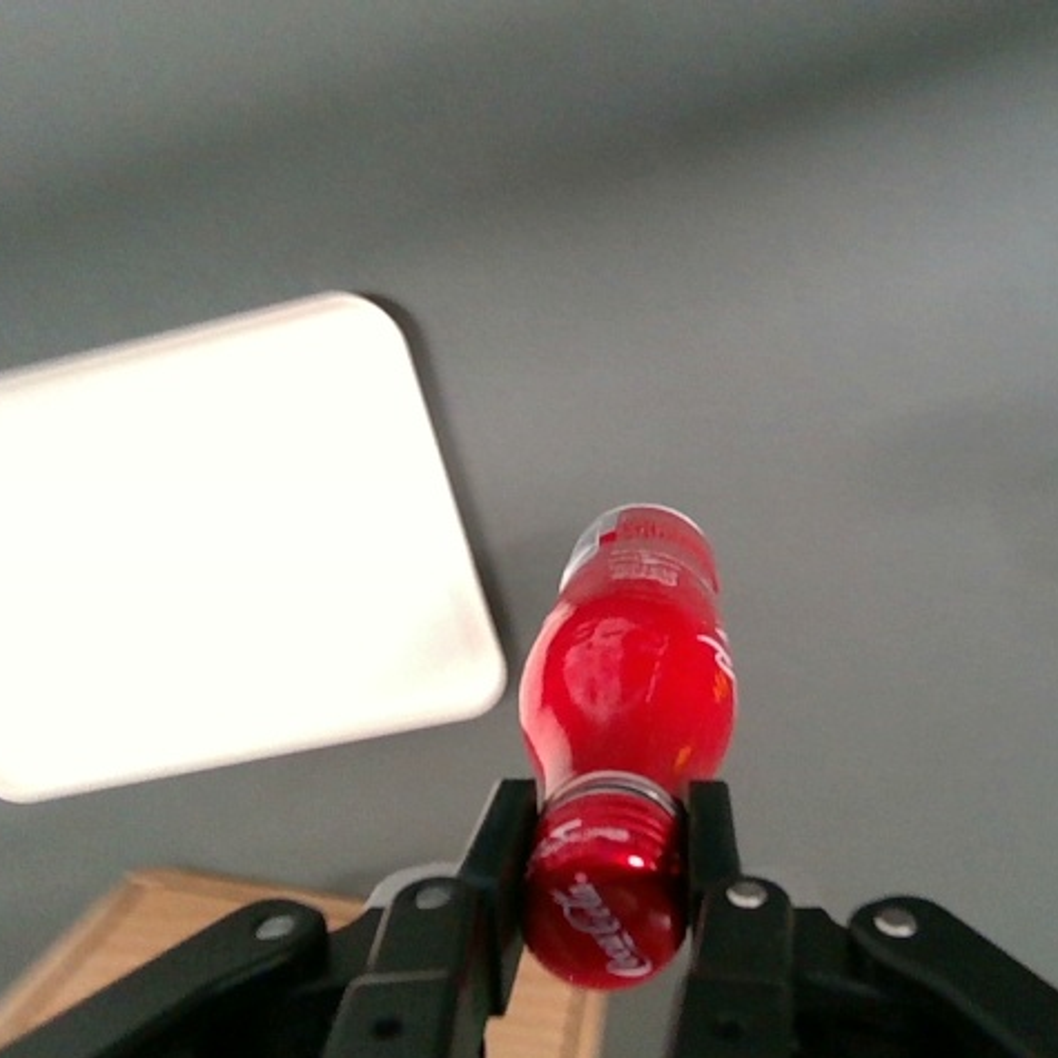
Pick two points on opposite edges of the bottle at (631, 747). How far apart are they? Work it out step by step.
Physical size ≈ 4.0 cm
Opposite edges: (526, 747), (725, 747)
Apparent size = 725 − 526 = 199 px
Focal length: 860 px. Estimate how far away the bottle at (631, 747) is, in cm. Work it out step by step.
Depth = focal length × physical size / apparent size = 860 × 4.0 / 199 = 17.3 cm
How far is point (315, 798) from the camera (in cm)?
57.9
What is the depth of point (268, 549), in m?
0.525
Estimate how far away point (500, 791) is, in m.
0.142
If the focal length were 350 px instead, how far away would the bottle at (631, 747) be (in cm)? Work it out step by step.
Depth = focal length × physical size / apparent size = 350 × 4.0 / 199 = 7.0 cm
